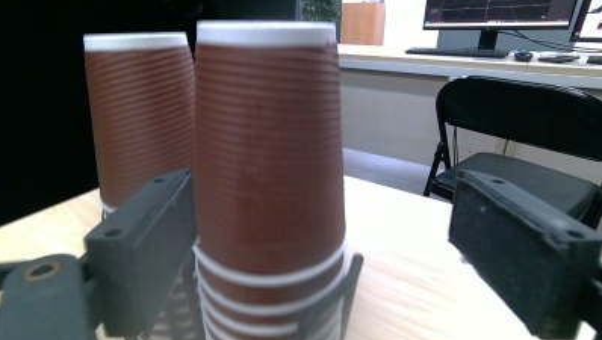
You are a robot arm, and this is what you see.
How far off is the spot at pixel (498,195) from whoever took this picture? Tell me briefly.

3.2 inches, roughly.

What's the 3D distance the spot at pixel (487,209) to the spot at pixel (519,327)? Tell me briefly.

They're about 11.8 inches apart.

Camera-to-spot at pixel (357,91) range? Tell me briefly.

64.1 inches.

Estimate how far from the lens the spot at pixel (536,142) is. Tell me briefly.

It's 35.2 inches away.

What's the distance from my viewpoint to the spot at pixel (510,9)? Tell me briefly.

Depth: 57.3 inches.

